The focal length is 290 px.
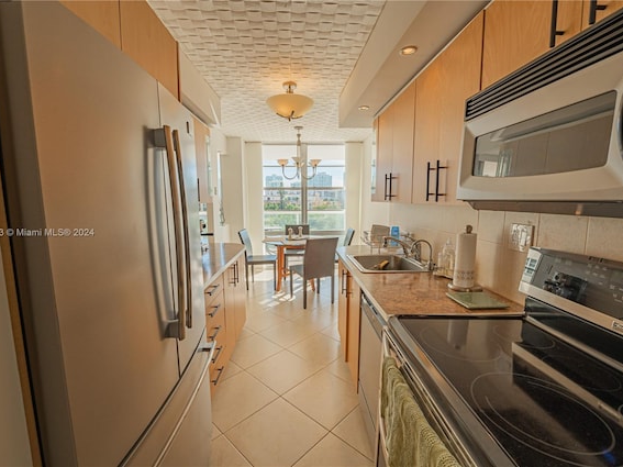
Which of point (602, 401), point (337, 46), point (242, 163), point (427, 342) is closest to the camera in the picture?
point (602, 401)

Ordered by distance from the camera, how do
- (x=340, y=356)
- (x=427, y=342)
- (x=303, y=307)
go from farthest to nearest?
1. (x=303, y=307)
2. (x=340, y=356)
3. (x=427, y=342)

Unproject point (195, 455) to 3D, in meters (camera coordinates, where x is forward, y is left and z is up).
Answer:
(1.23, 0.50, -0.96)

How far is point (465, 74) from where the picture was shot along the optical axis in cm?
136

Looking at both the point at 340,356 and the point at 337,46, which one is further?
the point at 340,356

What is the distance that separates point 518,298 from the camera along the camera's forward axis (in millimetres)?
1368

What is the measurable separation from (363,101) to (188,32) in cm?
142

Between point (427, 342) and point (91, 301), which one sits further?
point (427, 342)

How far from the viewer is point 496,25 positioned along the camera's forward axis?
115cm

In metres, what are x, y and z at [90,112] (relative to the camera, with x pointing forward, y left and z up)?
(0.64, 0.50, 0.27)

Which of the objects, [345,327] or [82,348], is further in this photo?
[345,327]

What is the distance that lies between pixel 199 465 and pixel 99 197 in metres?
1.30

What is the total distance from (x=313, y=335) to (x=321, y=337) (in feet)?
0.30

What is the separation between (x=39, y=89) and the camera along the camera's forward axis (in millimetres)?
519

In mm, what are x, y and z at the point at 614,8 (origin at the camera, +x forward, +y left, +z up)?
(699, -720, 535)

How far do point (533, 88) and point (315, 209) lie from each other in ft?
16.9

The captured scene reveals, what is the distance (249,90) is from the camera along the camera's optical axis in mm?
2984

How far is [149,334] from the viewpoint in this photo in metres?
0.89

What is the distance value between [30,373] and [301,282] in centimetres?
436

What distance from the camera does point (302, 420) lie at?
1.87m

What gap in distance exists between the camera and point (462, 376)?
33.2 inches

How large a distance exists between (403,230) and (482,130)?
1.89 metres

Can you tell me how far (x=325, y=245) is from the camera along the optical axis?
3638 millimetres
